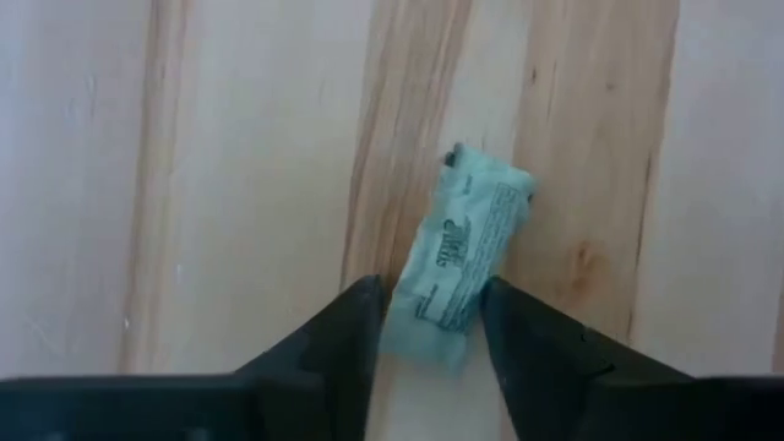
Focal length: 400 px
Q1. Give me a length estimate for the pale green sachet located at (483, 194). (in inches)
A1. close to 1.9 in

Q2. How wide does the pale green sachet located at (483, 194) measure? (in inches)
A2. 0.7 in

